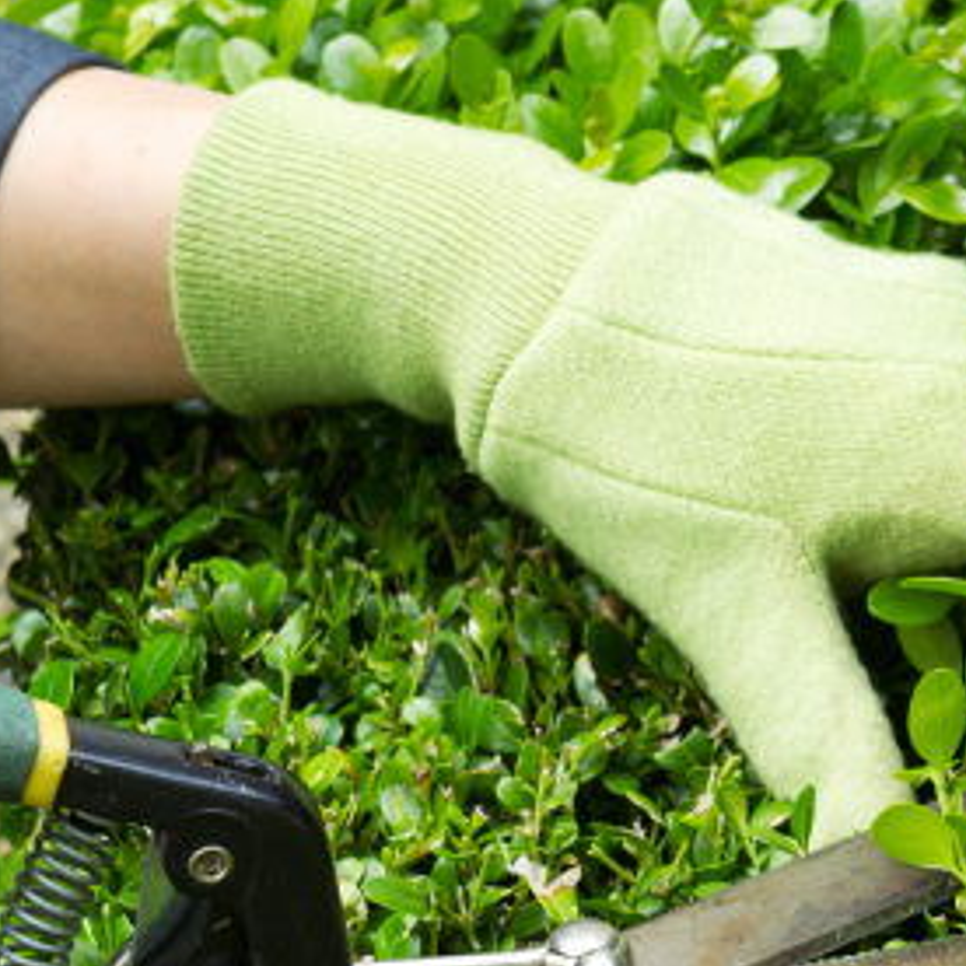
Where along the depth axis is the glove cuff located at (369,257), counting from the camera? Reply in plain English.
The depth of the glove cuff located at (369,257) is 67.5 cm.
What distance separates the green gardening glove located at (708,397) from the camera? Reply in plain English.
The depth of the green gardening glove located at (708,397) is 65.7 cm.
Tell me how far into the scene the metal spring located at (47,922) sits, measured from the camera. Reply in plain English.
Looking through the camera, the metal spring located at (47,922) is about 60.9 cm away.
